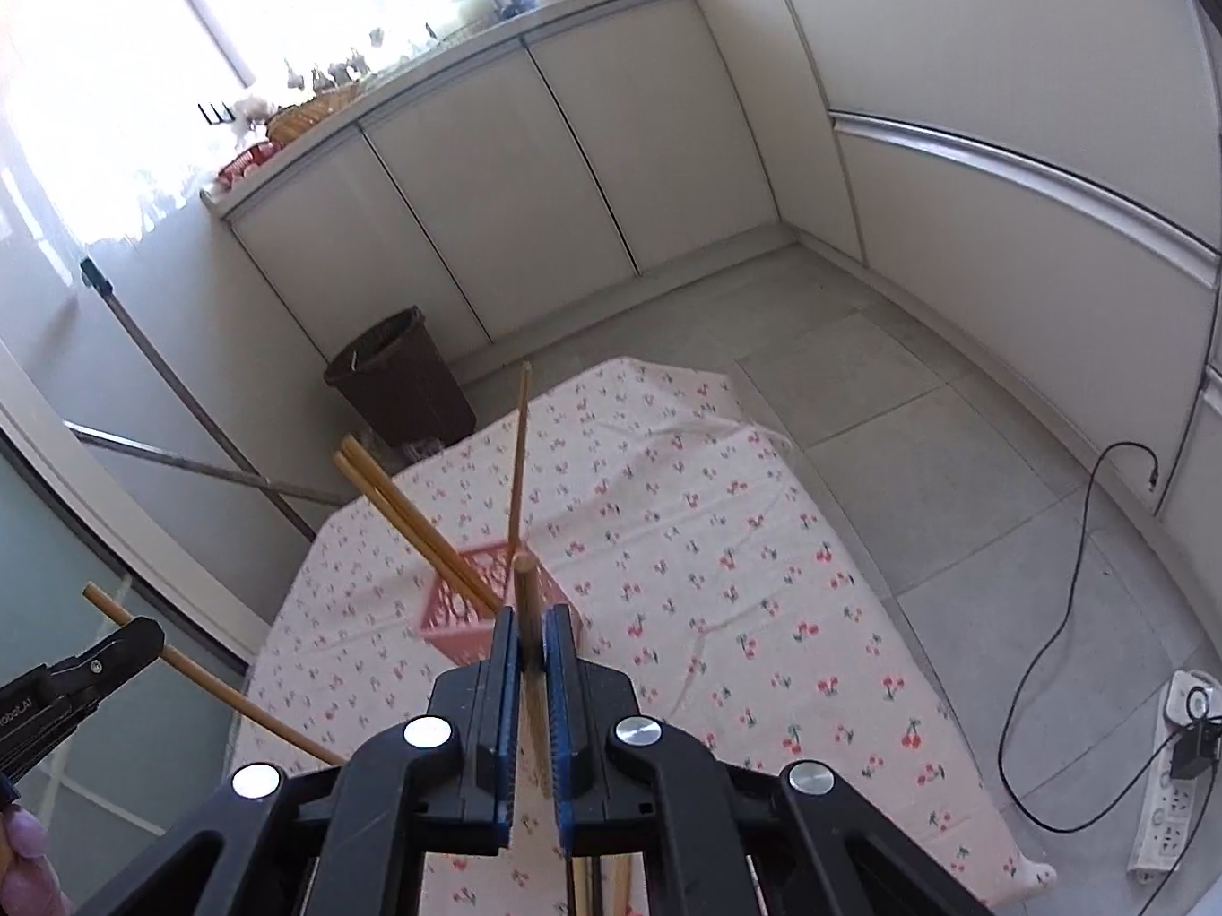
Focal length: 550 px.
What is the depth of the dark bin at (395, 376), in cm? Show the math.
Physical size: about 21.5 cm
Opposite edges: (358, 413), (447, 366)
Size in pixels = sqrt((447 - 358)^2 + (413 - 366)^2) = 101 px
Depth = focal length * physical size / size in pixels = 550 * 21.5 / 101 = 117.1 cm
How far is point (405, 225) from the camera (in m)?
1.124
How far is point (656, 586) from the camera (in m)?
0.413
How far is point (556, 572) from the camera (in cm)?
47.3
